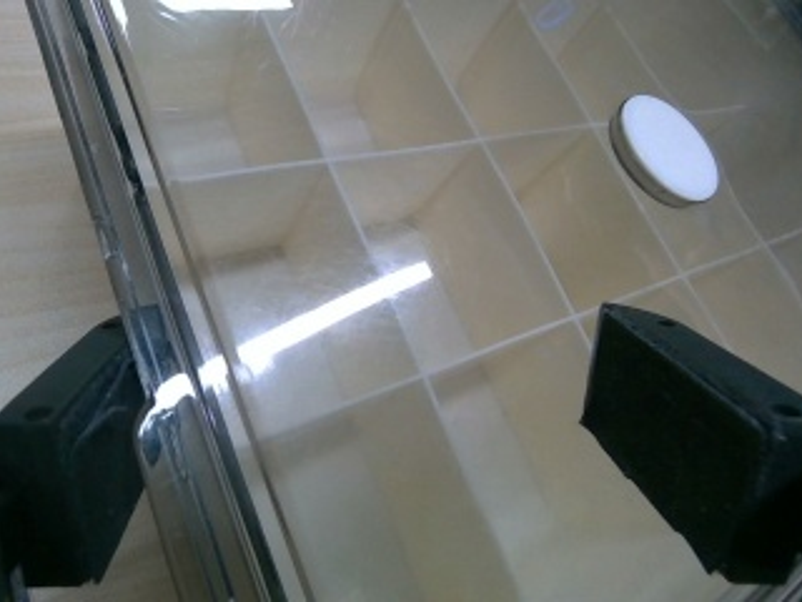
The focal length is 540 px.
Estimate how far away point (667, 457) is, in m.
0.077
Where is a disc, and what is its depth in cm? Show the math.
Position in the image: (665, 149)
Edge pixels: (619, 108), (708, 197)
Size in the image = √((708 - 619)² + (197 - 108)²) = 126 px
Real size ≈ 3.4 cm
Depth = focal length × real size / size in the image = 540 × 3.4 / 126 = 14.6 cm
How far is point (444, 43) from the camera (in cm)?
22.1
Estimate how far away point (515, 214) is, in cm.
17.0
